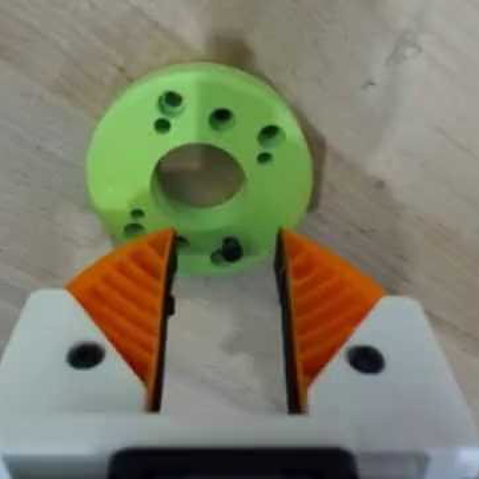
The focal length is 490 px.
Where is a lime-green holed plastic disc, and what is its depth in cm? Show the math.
Position in the image: (201, 104)
Opposite edges: (102, 118), (301, 215)
Apparent size = sqrt((301 - 102)**2 + (215 - 118)**2) = 221 px
Real size ~ 9.1 cm
Depth = focal length * real size / apparent size = 490 * 9.1 / 221 = 20.2 cm
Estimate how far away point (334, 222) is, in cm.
22.1
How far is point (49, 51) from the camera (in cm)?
18.3
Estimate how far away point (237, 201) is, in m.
0.207
